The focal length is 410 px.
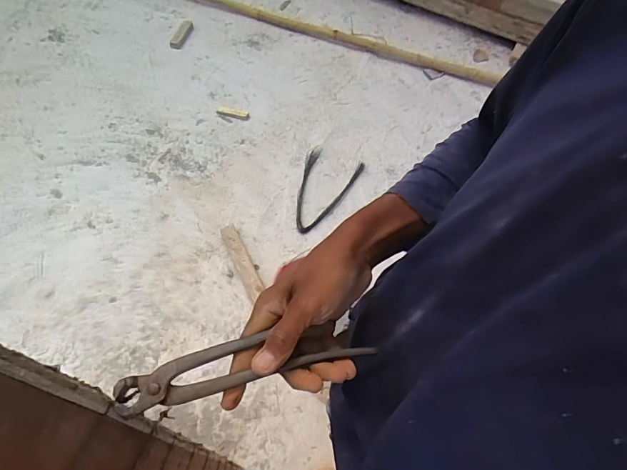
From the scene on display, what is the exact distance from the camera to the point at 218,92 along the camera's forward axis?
2151mm

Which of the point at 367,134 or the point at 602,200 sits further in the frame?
the point at 367,134

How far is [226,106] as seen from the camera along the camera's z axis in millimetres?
2105

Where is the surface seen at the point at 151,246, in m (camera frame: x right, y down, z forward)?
(-0.636, 0.046, 1.622)

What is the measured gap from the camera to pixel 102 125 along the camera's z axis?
1.904m

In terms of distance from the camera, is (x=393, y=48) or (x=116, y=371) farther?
(x=393, y=48)

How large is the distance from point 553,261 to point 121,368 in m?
1.429

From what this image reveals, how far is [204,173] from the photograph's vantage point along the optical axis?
1843 mm

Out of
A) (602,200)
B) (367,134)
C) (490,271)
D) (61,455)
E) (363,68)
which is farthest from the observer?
(363,68)

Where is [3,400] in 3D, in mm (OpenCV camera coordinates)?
(-166, 89, 221)

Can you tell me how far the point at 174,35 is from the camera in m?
2.339

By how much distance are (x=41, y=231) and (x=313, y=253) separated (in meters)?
1.587

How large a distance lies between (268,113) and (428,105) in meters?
0.834

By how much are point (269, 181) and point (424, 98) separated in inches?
38.66

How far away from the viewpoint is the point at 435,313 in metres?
0.318

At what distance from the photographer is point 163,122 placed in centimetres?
198.1

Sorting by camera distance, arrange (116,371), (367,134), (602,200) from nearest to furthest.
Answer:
(602,200) → (116,371) → (367,134)

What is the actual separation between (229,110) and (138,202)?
69.5 cm

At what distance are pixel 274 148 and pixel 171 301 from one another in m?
0.879

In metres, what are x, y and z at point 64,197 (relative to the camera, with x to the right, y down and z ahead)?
(-1.003, -0.151, 1.662)

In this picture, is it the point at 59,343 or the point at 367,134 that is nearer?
the point at 59,343

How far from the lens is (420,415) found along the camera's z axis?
30.8 cm

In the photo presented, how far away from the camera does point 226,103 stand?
211.3 centimetres
